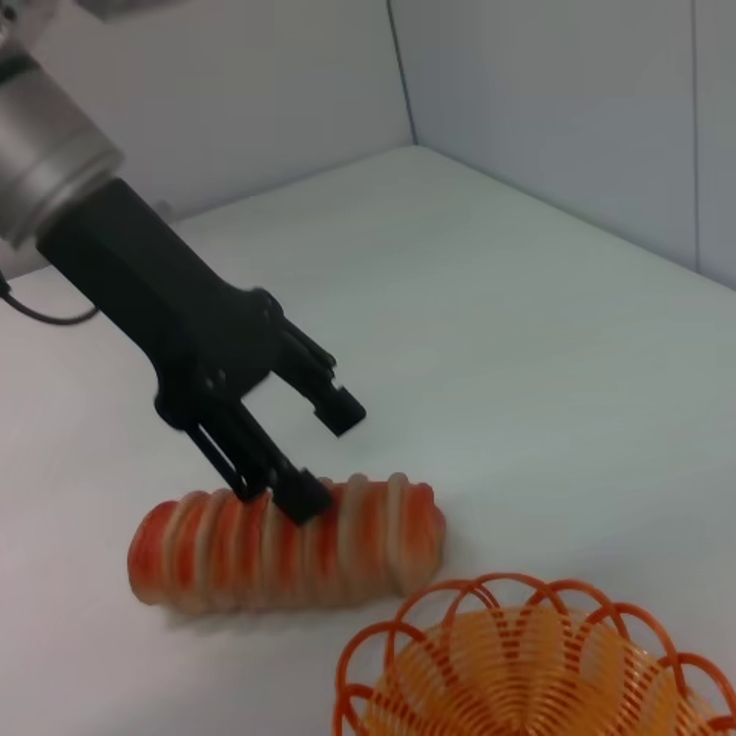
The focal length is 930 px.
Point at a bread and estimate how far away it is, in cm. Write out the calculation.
Position in the image: (273, 543)
Opposite edges: (128, 564), (445, 531)
Size in pixels = √((445 - 128)² + (564 - 531)²) = 319 px
Real size ≈ 15.6 cm
Depth = focal length · real size / size in pixels = 930 · 15.6 / 319 = 45.5 cm
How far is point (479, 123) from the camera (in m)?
0.90
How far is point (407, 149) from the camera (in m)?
1.02
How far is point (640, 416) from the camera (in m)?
0.55
